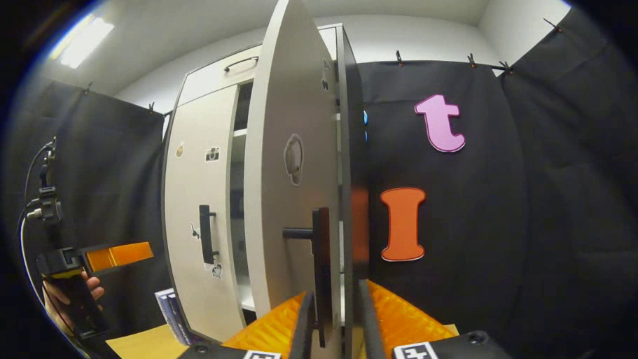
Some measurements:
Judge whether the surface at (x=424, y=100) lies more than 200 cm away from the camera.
no
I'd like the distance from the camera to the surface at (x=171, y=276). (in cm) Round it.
53
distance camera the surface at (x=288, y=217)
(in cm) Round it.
20
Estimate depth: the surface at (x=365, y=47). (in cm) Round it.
133
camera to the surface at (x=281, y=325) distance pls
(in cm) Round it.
9
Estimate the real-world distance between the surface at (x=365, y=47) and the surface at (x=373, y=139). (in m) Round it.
1.02
